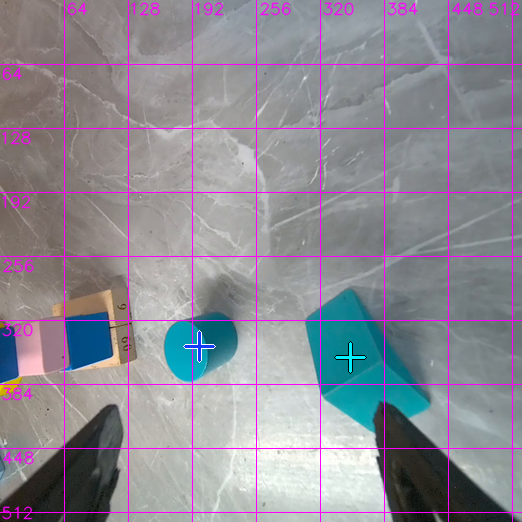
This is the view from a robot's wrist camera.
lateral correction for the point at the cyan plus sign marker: right by 4 cm
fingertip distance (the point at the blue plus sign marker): 6 cm
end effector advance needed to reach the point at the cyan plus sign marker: 3 cm
